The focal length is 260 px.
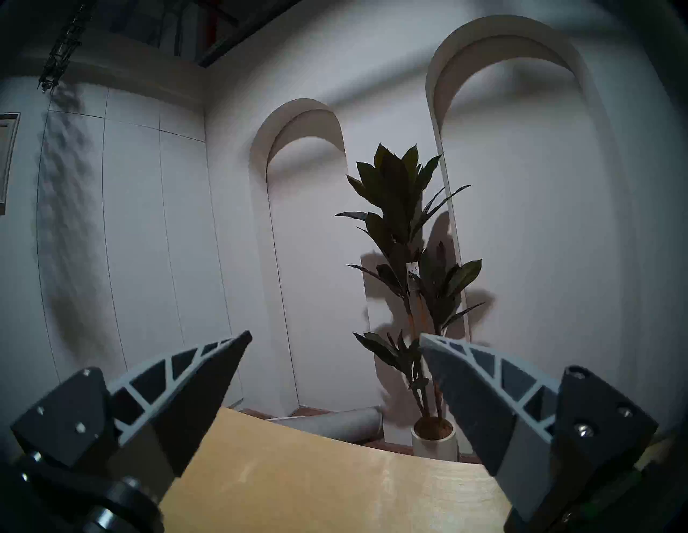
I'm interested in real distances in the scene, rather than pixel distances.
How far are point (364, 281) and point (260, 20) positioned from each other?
2.165m

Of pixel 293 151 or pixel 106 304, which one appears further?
pixel 293 151

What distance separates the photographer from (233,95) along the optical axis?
1878 mm

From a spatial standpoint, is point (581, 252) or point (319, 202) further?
point (319, 202)

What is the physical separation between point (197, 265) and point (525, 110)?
7.424 ft

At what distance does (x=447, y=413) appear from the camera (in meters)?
1.266

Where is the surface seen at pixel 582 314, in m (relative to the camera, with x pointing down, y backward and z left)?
(0.239, -1.080, -1.189)

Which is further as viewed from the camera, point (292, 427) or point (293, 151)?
point (293, 151)

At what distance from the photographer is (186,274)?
180.0cm

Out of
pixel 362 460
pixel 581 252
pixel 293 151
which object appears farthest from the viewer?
pixel 293 151

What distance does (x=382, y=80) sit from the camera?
1314 millimetres

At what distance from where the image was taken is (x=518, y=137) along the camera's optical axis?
3.857 ft

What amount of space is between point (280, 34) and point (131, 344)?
2304mm

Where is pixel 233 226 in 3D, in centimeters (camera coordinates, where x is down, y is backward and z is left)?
(-29.6, -195.4, 79.1)

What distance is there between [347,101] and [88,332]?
1.965m

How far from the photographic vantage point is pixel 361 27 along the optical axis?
52.71 inches

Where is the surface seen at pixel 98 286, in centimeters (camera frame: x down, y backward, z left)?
(12.6, -130.6, 137.6)

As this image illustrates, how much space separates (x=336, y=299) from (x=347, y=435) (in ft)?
2.699

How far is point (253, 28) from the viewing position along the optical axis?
70.71 inches

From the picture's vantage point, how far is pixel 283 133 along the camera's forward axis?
1916 mm

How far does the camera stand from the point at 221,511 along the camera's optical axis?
30.5cm

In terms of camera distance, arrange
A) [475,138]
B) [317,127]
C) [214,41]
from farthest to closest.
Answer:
[214,41] > [317,127] > [475,138]

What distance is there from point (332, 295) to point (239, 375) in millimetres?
1092
